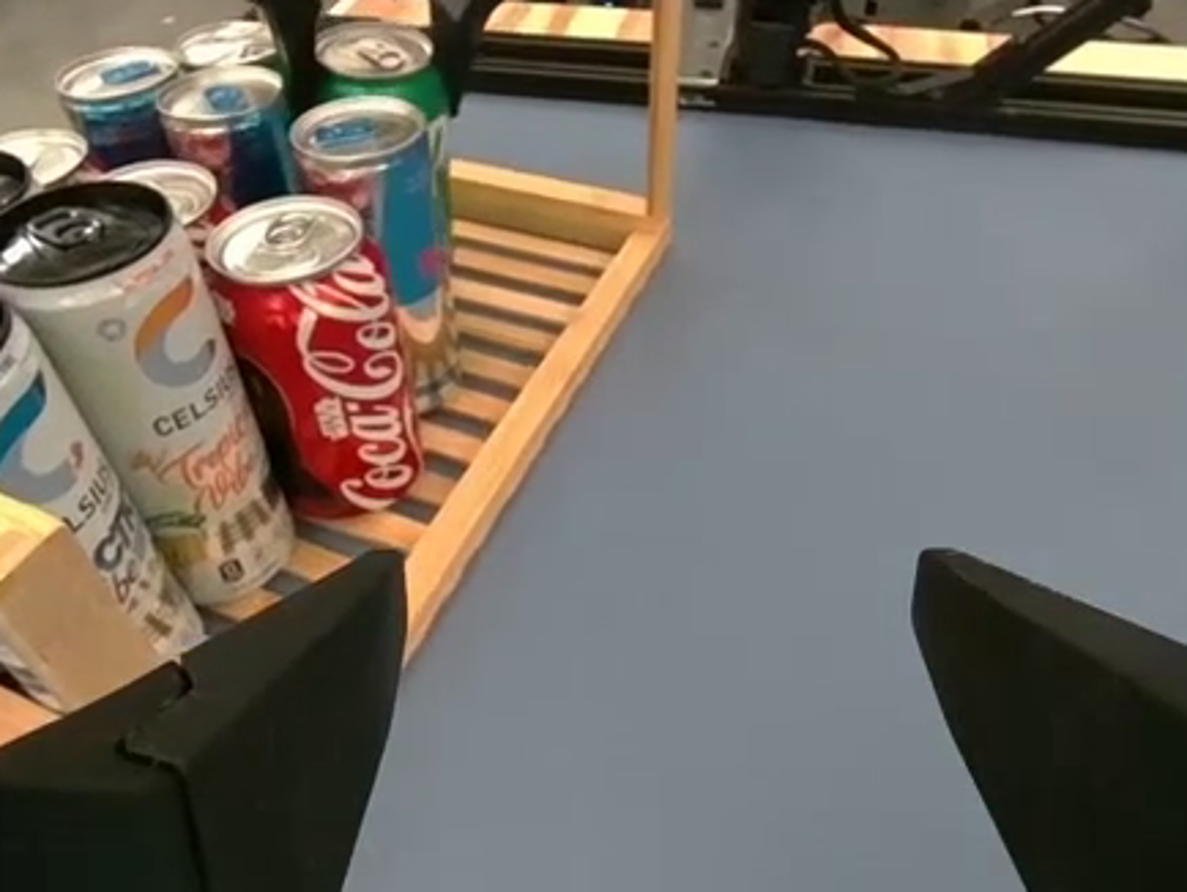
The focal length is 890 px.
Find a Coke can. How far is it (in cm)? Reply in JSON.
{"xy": [294, 272], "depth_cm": 29.9}
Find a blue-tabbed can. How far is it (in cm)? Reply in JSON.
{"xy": [113, 83], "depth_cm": 37.9}
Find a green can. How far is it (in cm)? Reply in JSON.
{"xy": [373, 56], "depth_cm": 38.4}
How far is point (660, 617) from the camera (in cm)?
34.9
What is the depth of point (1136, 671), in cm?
7.1
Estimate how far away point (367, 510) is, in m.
0.37
